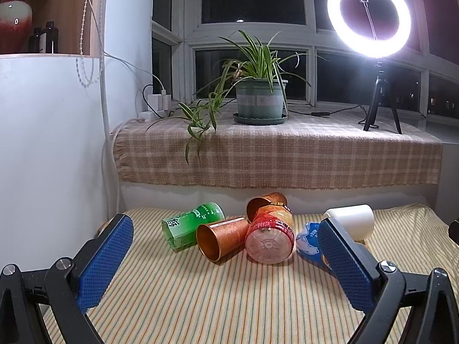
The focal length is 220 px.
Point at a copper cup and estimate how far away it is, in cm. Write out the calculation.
Location: (219, 238)
Edge pixels: (220, 221), (227, 254)
Span in pixels = √((227 − 220)² + (254 − 221)²) = 34 px
Physical span ≈ 5.8 cm
Distance from the camera = focal length × physical span ÷ span in pixels = 220 × 5.8 ÷ 34 = 37.5 cm
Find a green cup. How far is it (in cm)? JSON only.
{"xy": [179, 230], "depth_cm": 38.0}
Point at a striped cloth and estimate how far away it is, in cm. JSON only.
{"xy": [173, 315], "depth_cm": 25.2}
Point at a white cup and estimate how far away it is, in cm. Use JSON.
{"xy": [358, 220], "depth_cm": 35.7}
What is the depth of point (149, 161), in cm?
52.4
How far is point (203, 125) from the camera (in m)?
0.464
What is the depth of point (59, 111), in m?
0.348
